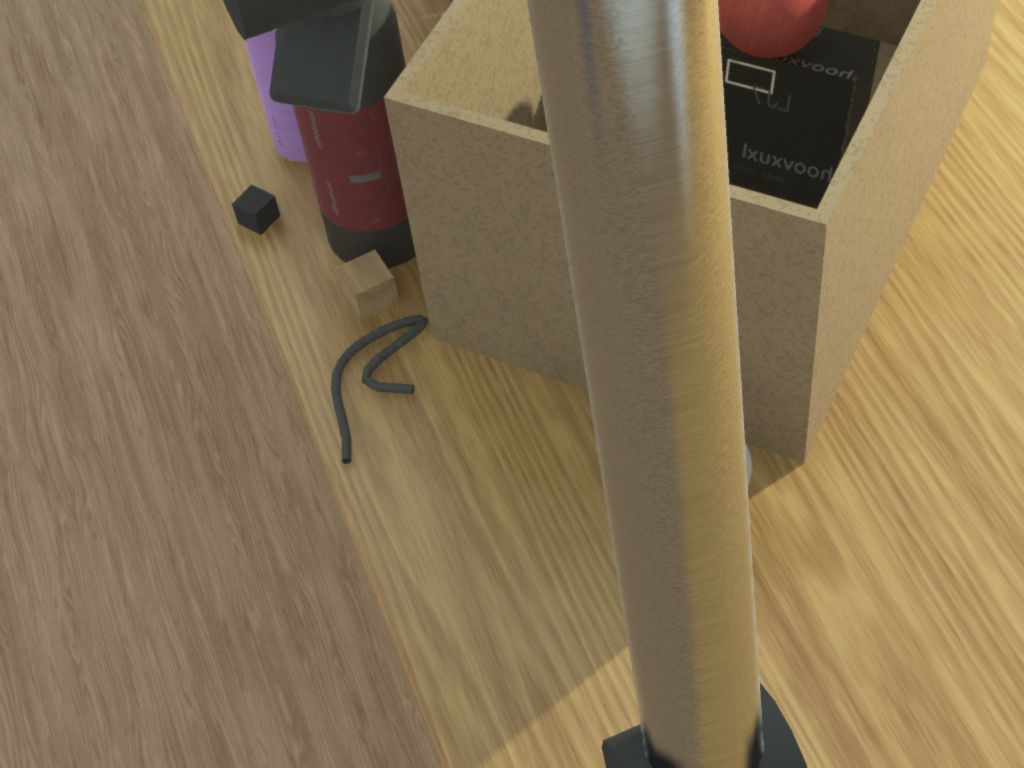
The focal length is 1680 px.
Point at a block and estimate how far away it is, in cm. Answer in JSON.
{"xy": [256, 209], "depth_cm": 117.5}
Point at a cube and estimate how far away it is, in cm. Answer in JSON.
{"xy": [368, 285], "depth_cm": 111.6}
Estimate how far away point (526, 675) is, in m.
0.968
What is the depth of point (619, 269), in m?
0.475
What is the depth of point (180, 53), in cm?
131.1
